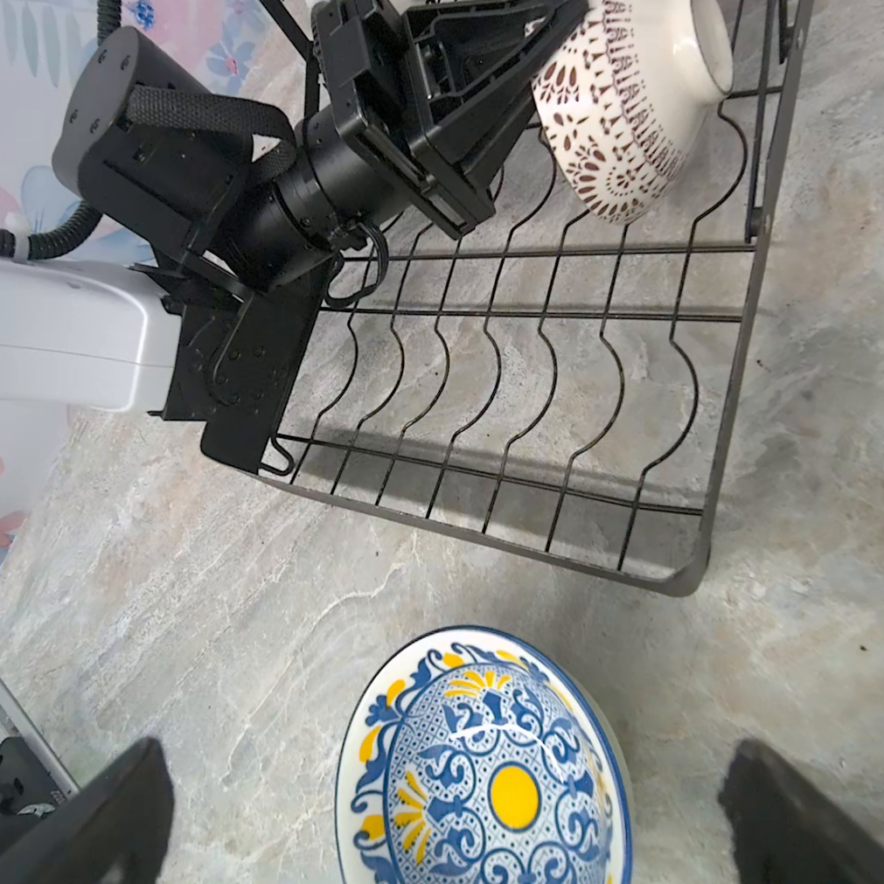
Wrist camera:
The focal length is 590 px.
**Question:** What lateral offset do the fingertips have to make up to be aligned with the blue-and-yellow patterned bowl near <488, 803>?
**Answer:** 14 mm right

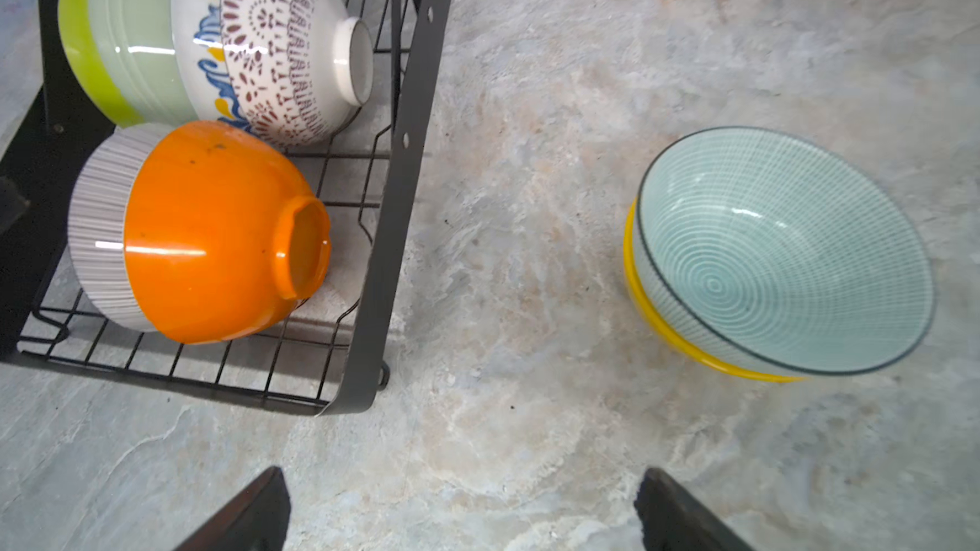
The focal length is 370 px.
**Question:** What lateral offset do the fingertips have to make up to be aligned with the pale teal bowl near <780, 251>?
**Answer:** 162 mm right

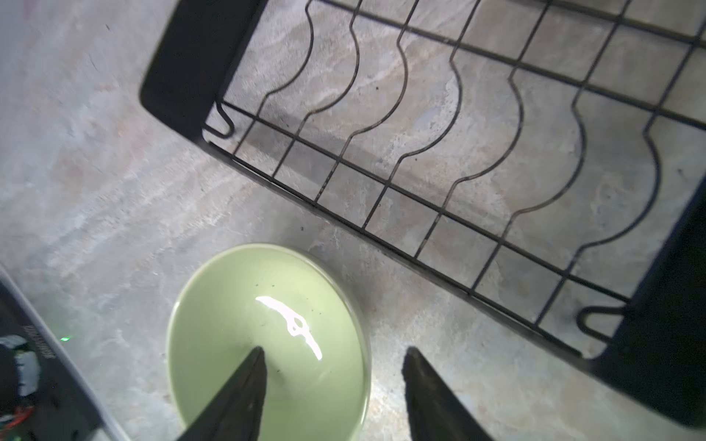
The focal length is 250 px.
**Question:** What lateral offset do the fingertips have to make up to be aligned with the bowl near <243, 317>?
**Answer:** 64 mm left

